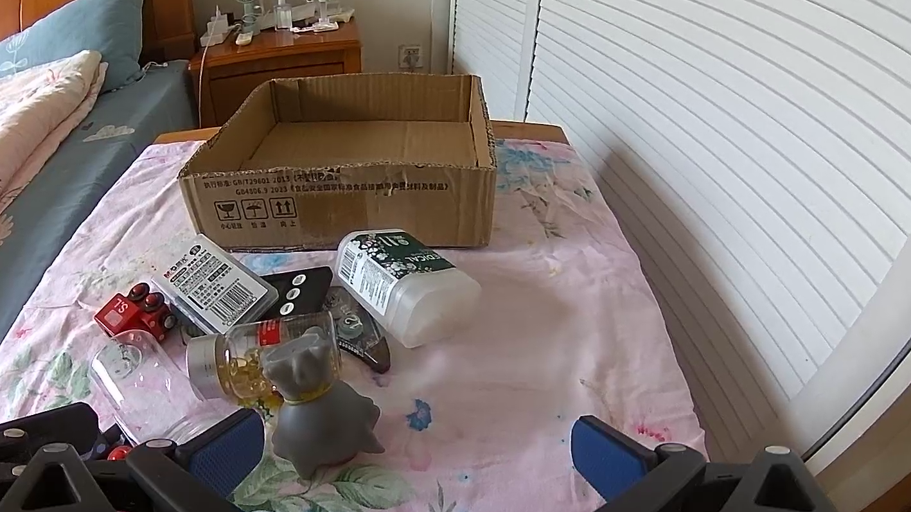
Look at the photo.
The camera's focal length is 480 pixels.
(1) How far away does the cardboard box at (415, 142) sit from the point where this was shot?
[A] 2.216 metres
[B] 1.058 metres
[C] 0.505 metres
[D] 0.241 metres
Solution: C
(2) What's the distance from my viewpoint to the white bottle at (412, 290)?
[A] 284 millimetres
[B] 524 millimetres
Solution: A
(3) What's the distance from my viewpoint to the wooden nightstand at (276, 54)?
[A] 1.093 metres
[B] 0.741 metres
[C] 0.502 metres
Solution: A
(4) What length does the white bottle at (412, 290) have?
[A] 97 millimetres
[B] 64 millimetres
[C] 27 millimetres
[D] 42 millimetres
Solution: A
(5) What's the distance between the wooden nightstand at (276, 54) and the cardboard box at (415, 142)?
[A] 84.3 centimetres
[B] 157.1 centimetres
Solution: A
